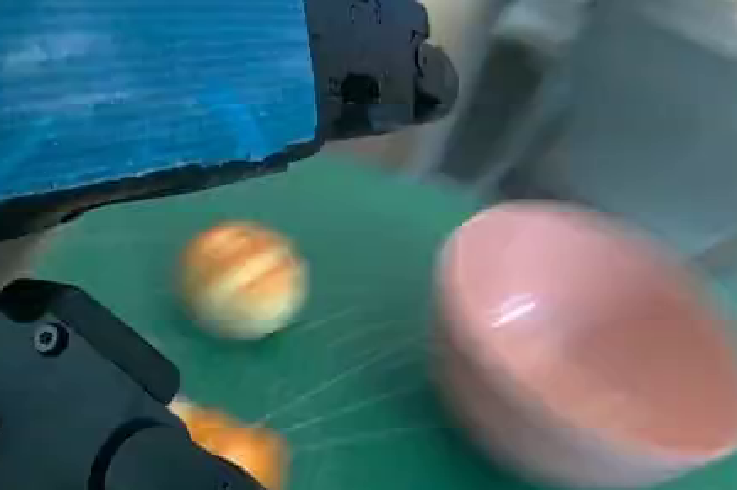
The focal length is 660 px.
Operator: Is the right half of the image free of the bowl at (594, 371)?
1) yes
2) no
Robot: 2
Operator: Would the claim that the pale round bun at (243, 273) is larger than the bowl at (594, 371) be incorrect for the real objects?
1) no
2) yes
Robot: 2
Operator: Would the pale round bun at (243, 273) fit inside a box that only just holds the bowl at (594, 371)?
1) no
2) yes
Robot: 2
